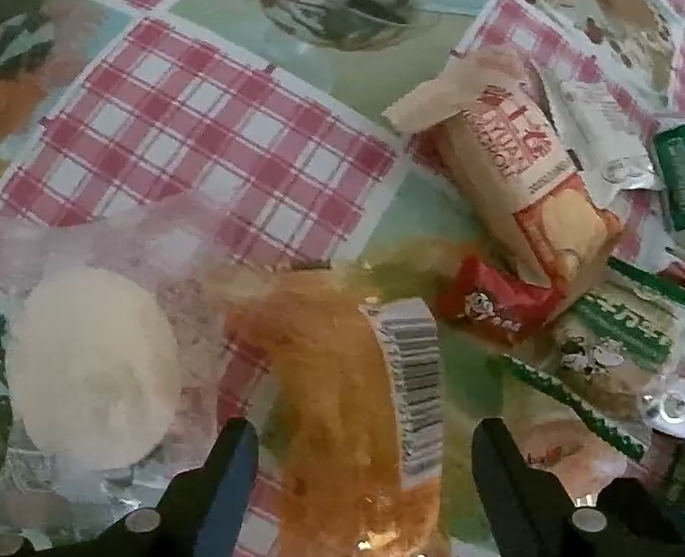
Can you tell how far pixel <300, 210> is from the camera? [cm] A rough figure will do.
Pixel <300, 210> sits about 17 centimeters away.

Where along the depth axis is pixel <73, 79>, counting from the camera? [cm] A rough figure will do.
The depth is 16 centimeters.

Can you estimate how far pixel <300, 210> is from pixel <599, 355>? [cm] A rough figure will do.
That's roughly 12 centimeters.

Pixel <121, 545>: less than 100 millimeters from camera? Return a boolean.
True

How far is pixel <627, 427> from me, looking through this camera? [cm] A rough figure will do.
Somewhere near 14 centimeters.

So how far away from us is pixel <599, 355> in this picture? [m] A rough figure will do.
0.15 meters or so.

